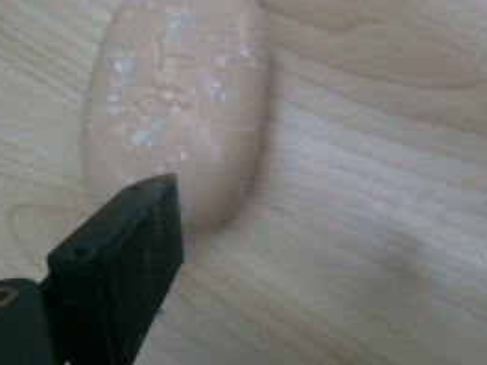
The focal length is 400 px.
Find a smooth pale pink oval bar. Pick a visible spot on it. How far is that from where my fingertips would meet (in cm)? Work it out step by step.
Where the fingertips would meet: at (337, 198), depth ≈ 11.2 cm
Smooth pale pink oval bar: at (174, 115), depth ≈ 11.8 cm
Forward = object depth - fingertip depth = 11.8 - 11.2 = 0.6 cm
Right of the fingertips ≈ -4.7 cm
Down from the fingertips ≈ -2.4 cm
Total distance = √(forward² + right² + down²) = √(0.6² + (-4.7)² + (-2.4)²) = 5.3 cm
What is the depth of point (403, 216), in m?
0.14
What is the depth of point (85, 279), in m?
0.06
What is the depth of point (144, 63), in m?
0.12
